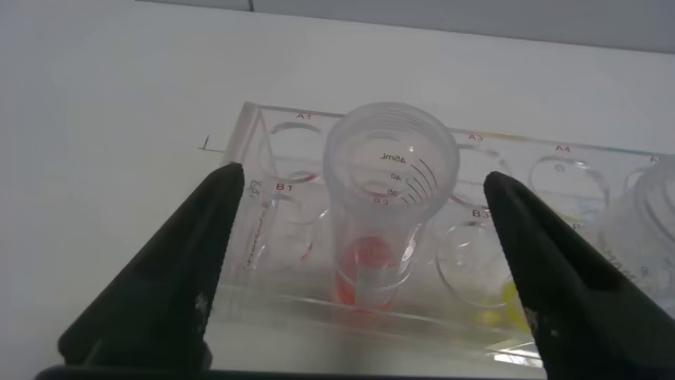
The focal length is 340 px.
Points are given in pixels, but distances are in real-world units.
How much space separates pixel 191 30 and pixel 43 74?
4.51 inches

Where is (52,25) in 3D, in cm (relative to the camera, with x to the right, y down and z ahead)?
(-24.0, -14.2, 28.7)

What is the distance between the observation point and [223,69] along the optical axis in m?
0.261

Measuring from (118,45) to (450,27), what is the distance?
10.81 inches

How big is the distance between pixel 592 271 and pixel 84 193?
0.248 m

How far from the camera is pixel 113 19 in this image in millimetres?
291

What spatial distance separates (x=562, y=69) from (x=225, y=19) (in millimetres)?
282

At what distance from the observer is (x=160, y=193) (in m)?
0.206

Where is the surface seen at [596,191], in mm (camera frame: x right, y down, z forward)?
(164, -1, 212)

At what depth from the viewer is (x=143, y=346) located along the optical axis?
65mm

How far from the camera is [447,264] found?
0.179 meters

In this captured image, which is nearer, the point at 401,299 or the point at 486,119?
the point at 401,299

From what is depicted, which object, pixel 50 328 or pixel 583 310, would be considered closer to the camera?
pixel 583 310

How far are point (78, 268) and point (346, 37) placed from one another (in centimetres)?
24.4

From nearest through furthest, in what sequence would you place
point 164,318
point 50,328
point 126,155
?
point 164,318 < point 50,328 < point 126,155

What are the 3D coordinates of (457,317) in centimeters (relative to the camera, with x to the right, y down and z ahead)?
(6.0, 6.1, 16.9)

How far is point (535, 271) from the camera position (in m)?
0.091

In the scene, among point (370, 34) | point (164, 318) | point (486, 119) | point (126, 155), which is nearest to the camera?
point (164, 318)

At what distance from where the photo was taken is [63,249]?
0.617 feet

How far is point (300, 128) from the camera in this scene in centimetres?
23.1

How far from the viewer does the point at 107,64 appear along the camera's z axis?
263 mm

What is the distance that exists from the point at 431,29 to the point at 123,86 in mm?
250

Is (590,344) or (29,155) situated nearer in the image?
(590,344)
